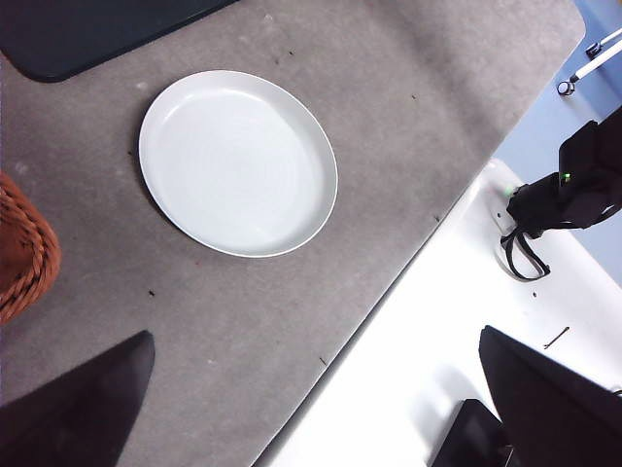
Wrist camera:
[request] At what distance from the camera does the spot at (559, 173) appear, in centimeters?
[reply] 51.4 cm
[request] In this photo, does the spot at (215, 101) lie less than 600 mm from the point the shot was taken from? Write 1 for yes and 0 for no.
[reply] 1
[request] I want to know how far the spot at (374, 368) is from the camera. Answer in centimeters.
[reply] 42.2 cm
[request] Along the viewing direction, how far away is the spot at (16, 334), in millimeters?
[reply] 308 mm
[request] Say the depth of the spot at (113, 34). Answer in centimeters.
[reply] 40.1 cm
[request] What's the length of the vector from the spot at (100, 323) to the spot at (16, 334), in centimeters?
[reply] 5.3 cm
